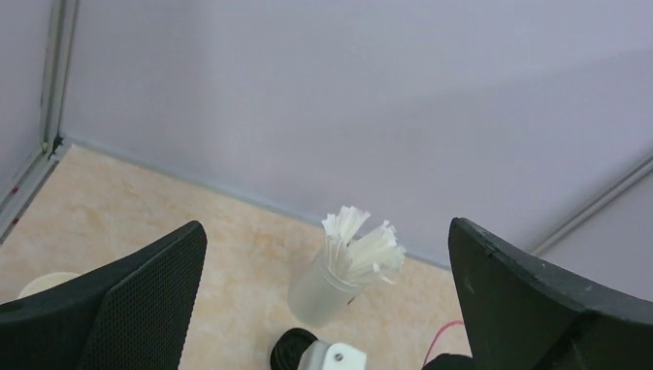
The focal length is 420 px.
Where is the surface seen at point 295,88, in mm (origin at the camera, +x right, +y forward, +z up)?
(-60, 809, 186)

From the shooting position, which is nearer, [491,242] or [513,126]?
[491,242]

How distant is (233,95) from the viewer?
0.815m

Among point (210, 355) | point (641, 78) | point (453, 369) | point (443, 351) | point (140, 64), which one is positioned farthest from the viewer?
point (443, 351)

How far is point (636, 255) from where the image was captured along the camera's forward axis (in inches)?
36.41

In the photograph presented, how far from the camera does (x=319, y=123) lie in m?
0.865

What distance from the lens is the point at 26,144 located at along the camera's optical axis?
784 mm

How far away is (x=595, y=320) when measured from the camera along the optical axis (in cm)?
6.8

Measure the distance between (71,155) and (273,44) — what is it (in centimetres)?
46.1

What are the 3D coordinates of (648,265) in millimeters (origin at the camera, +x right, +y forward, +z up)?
(694, 897, -173)

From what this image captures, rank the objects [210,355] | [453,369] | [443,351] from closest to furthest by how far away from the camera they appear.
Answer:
[453,369] → [210,355] → [443,351]

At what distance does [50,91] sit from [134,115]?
5.79 inches

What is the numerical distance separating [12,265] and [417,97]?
75.2 centimetres

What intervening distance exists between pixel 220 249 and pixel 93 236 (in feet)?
0.754

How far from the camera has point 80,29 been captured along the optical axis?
715mm

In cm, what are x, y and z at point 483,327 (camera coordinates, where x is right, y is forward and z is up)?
(4.3, 11.6, -3.9)

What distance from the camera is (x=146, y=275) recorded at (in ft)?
0.325

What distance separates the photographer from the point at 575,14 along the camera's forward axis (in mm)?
727

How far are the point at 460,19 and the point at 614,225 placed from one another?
64.8 centimetres

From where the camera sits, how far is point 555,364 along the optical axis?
81mm

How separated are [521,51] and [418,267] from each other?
593mm

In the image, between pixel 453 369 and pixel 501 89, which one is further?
pixel 501 89

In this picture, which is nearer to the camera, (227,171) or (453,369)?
(453,369)
